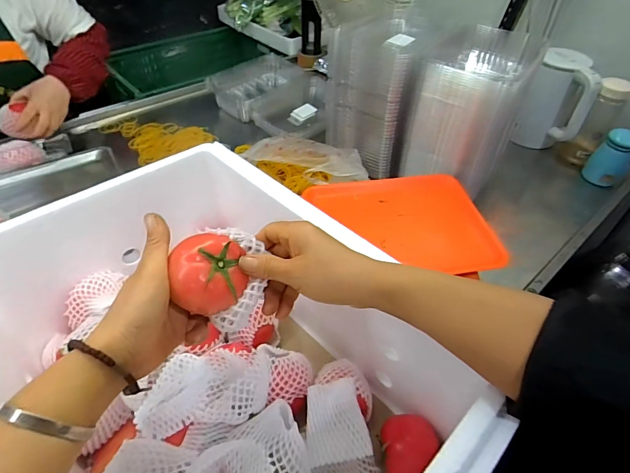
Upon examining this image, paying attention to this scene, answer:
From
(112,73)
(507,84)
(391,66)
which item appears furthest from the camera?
(112,73)

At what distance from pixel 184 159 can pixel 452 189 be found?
46.3cm

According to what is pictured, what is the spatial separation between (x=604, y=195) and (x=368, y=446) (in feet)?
3.030

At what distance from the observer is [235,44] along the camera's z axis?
1.622 meters

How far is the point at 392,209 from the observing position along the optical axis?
667 millimetres

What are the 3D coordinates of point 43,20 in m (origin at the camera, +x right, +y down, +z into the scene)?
(-0.649, -0.518, 0.903)

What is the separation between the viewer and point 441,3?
1.275 meters

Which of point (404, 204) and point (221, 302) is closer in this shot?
point (221, 302)

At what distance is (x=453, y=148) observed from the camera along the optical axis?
68.5cm

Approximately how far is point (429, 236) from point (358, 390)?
0.302m

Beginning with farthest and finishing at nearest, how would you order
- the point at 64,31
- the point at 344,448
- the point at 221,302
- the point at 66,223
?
the point at 64,31 > the point at 66,223 > the point at 344,448 > the point at 221,302

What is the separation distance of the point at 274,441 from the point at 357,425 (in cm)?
9.4

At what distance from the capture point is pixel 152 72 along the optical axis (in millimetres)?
1568

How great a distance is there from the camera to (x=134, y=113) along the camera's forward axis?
1.102 meters

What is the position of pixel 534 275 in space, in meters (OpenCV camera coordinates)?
(0.428, 0.075, 0.706)

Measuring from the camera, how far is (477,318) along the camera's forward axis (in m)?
0.255

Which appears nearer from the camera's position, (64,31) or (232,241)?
(232,241)

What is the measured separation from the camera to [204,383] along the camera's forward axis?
0.422 metres

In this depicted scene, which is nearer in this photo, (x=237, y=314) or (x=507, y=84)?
(x=237, y=314)

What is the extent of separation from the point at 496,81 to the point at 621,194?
61.1 centimetres

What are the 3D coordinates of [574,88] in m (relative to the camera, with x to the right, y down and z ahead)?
(0.666, -0.378, 0.907)

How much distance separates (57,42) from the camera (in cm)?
95.7

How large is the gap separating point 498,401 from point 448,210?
1.408ft
